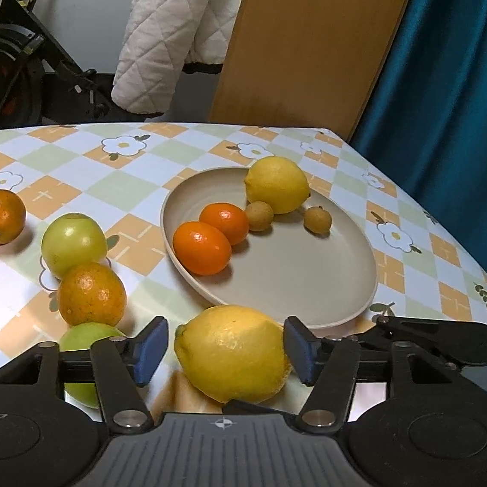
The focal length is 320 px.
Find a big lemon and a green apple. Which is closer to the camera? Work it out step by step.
Big lemon: at (275, 181), depth ≈ 28.7 cm
Green apple: at (73, 239), depth ≈ 18.8 cm
Comparison: 18.8 < 28.7
Closer to the camera: green apple
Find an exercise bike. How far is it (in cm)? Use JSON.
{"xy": [7, 88], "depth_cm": 84.0}
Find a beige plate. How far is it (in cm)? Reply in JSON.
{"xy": [285, 270], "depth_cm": 26.8}
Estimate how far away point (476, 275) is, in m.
0.357
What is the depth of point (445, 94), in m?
0.463
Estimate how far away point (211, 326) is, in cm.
15.0
